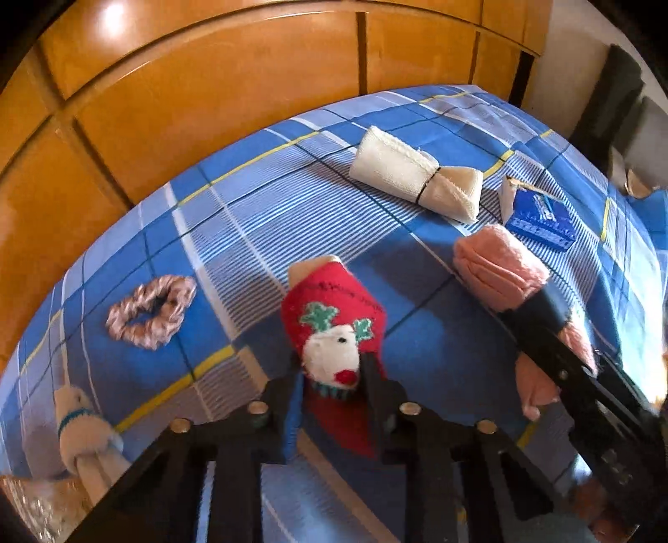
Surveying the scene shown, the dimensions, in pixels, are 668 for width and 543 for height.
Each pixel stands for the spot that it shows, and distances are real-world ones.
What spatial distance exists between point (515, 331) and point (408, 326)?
0.06 meters

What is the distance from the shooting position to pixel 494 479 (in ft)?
0.14

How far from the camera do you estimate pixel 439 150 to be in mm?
218

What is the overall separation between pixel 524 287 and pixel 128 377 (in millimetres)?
246

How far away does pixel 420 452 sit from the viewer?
5.7 centimetres

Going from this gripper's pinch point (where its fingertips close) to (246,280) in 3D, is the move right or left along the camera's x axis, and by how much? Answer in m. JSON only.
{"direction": "left", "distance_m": 0.054}

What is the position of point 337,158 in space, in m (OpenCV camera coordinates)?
(0.005, -0.121, 0.212)

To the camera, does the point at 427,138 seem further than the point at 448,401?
Yes

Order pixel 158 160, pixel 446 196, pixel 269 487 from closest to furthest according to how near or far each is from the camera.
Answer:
pixel 269 487 → pixel 446 196 → pixel 158 160

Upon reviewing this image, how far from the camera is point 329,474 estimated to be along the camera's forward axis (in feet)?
0.34

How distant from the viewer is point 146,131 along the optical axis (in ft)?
0.59

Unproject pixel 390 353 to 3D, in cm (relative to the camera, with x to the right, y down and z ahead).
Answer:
(3.1, 3.3, 13.2)

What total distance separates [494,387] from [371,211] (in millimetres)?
142

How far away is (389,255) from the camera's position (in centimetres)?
16.1

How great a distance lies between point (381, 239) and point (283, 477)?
0.15 meters

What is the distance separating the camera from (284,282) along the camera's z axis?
0.15m

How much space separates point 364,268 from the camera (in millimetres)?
157

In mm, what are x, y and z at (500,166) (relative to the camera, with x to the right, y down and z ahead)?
(180, -134, 207)

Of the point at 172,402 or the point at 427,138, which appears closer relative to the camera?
the point at 172,402

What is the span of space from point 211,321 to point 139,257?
10.6cm

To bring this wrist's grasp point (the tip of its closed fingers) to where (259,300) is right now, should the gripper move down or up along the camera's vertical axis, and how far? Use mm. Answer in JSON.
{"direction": "up", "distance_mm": 30}

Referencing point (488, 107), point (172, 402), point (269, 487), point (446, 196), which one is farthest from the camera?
point (488, 107)

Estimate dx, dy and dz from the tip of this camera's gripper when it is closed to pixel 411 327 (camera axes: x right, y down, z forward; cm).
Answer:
(4.4, -1.4, 0.8)

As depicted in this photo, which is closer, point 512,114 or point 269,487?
point 269,487

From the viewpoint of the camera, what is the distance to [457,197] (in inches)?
6.22

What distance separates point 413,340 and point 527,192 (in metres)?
0.16

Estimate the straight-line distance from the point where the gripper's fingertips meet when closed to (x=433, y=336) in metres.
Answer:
0.06
